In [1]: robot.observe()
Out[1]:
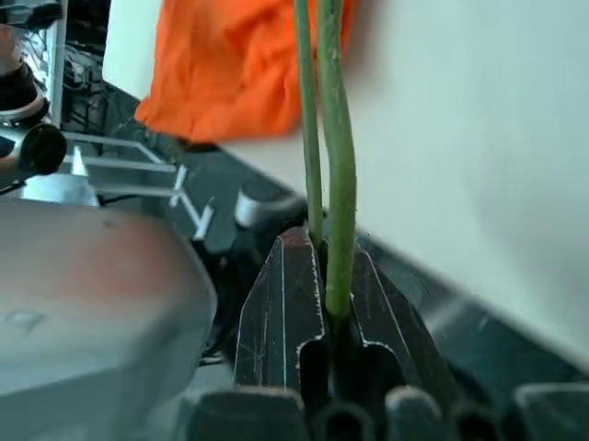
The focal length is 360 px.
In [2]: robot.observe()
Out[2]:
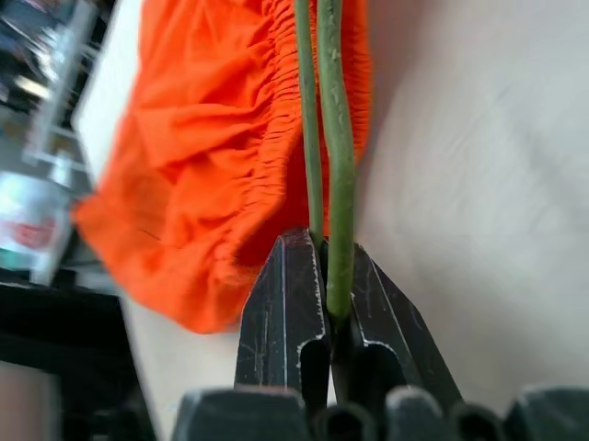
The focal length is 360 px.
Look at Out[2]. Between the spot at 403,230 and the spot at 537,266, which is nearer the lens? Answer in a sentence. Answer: When the spot at 537,266 and the spot at 403,230 are compared by distance to the camera, the closer is the spot at 537,266.
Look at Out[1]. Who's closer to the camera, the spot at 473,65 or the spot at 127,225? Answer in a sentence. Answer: Comparing how far the spot at 473,65 and the spot at 127,225 are from the camera, the nearer is the spot at 473,65.
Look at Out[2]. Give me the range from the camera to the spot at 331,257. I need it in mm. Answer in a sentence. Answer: The camera sees the spot at 331,257 at a depth of 63 mm.
